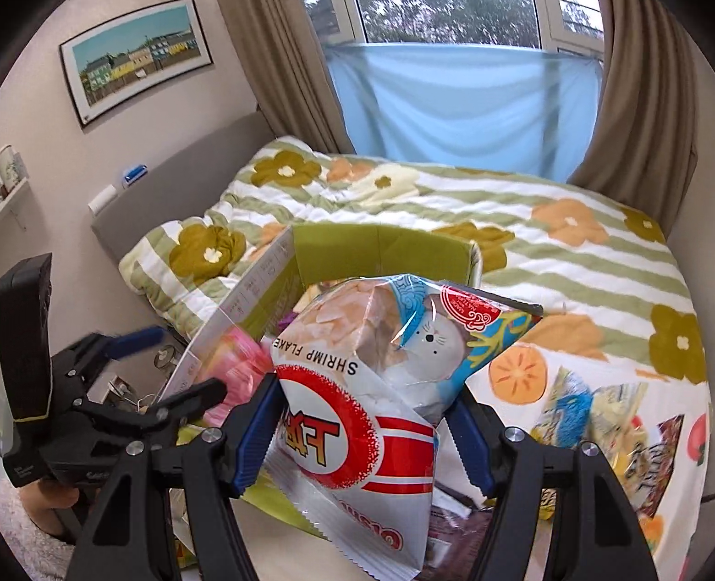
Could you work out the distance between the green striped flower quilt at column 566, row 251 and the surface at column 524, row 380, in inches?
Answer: I get 21.9 in.
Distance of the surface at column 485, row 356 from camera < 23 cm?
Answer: yes
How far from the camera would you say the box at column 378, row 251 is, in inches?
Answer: Depth: 13.2 in.
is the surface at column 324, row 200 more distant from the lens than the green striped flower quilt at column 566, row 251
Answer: yes
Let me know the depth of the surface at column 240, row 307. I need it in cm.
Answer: That's 31.4 cm.
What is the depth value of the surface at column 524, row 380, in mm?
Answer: About 267 mm from the camera.
